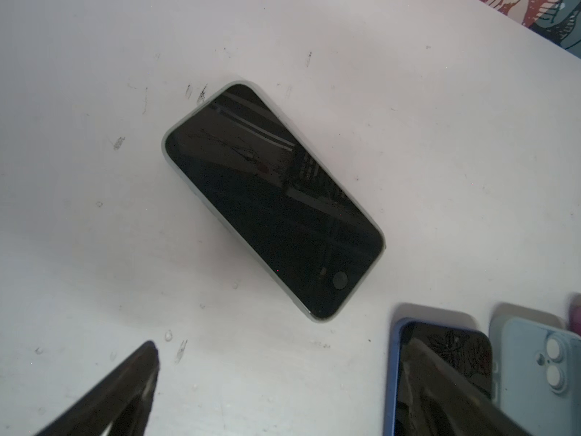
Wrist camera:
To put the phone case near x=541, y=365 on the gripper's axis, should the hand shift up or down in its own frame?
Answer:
down
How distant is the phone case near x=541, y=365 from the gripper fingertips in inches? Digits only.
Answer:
8.7
